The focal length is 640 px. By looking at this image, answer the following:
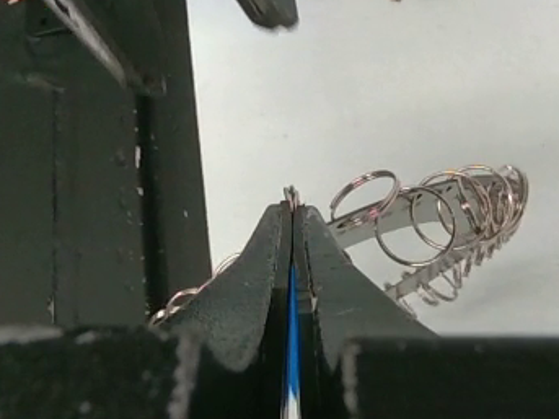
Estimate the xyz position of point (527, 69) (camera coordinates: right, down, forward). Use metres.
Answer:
(0.157, -0.089, 0.392)

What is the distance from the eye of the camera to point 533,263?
362 mm

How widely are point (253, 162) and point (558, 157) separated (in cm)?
18.7

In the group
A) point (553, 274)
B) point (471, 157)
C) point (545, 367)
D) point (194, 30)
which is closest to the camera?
point (545, 367)

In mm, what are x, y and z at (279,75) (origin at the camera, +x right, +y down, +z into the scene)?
(0, -90, 425)

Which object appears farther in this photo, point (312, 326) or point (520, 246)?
point (520, 246)

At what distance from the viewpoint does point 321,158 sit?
15.90 inches

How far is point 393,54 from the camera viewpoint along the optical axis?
0.412m

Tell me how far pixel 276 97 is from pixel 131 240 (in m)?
0.132

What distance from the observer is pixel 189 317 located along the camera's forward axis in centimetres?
8.7

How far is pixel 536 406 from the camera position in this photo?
3.3 centimetres

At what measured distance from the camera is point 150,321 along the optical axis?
39.5 cm

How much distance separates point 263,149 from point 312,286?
32.1 centimetres

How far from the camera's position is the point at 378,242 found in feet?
1.219

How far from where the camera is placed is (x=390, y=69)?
41.0 centimetres

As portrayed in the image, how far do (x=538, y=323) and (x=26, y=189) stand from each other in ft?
1.088

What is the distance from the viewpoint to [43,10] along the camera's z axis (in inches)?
18.47

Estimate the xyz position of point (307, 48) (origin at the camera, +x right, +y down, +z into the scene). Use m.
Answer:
(0.019, -0.110, 0.426)

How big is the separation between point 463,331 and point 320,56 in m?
0.197

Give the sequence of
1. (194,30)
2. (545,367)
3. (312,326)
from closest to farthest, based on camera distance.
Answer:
(545,367)
(312,326)
(194,30)

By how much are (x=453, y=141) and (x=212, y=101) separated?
0.530 ft

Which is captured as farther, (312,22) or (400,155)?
(312,22)

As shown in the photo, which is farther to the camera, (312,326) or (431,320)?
(431,320)
